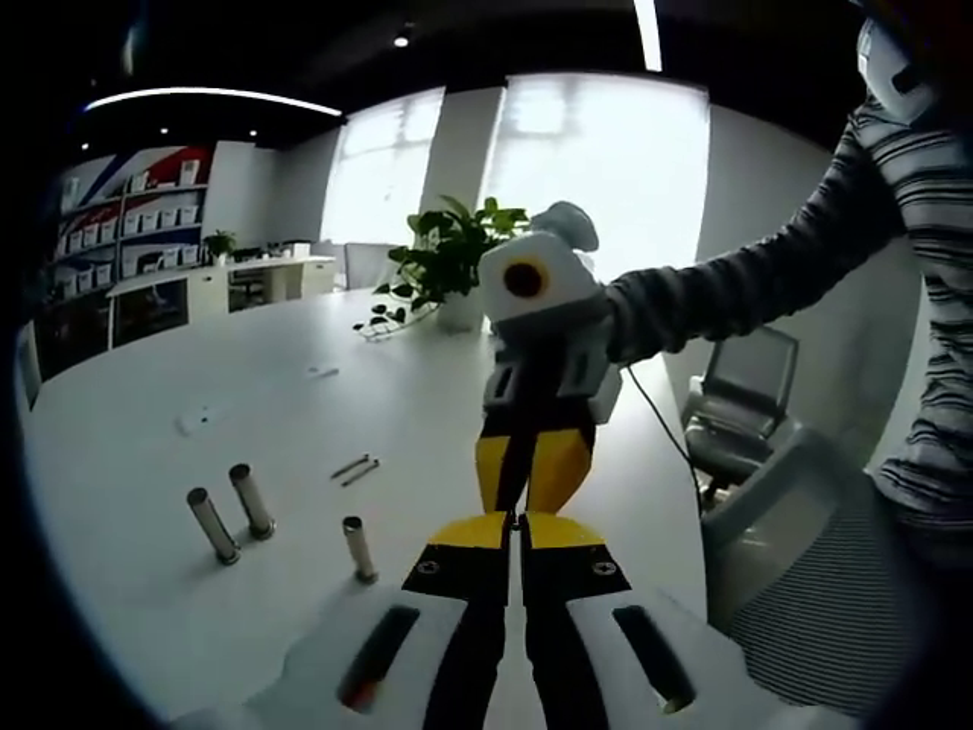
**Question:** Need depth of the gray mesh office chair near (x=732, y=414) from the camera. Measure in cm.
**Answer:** 123.6

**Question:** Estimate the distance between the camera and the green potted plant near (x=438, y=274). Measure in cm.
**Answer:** 75.8

